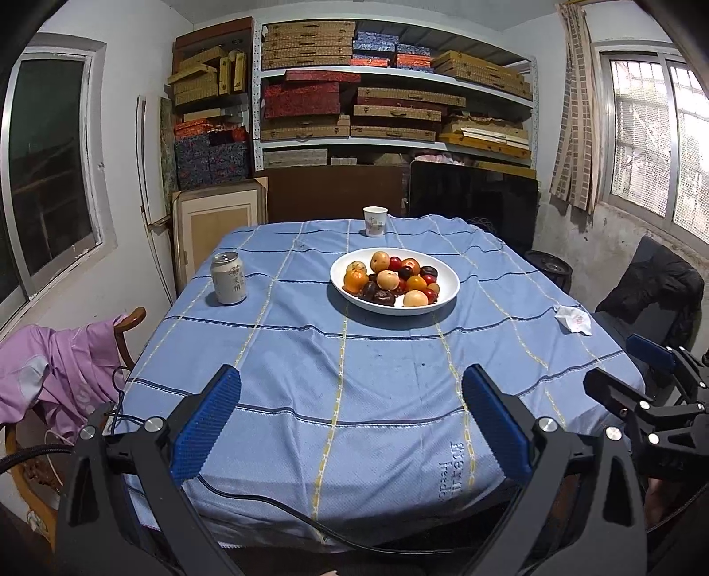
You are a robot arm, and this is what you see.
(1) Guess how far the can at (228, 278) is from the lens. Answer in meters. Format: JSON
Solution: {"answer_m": 0.47}
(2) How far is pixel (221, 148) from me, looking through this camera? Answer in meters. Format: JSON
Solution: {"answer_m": 1.44}
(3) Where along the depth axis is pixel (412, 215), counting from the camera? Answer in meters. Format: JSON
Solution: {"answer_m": 1.58}
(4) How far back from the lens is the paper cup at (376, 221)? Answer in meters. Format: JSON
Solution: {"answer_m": 0.79}
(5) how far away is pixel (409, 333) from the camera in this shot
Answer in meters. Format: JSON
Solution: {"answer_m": 0.43}
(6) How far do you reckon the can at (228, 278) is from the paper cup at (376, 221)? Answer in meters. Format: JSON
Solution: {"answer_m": 0.48}
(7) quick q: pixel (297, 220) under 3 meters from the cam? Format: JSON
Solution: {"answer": true}
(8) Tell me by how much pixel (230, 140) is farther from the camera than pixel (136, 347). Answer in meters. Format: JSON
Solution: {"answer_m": 0.32}
